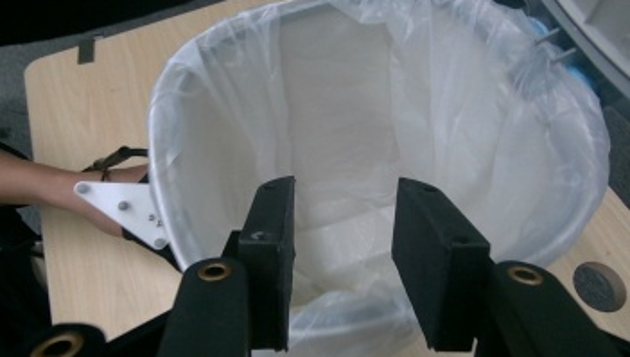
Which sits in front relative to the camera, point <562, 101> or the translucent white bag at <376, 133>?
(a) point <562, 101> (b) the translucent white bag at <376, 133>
(a)
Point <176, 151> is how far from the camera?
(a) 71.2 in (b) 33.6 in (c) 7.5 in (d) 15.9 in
(c)
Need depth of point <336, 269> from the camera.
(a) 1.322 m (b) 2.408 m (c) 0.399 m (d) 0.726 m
(c)
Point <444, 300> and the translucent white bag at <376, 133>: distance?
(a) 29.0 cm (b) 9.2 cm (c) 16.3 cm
(a)
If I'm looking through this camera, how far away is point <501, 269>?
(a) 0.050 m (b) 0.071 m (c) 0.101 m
(b)
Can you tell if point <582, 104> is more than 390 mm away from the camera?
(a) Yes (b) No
(b)
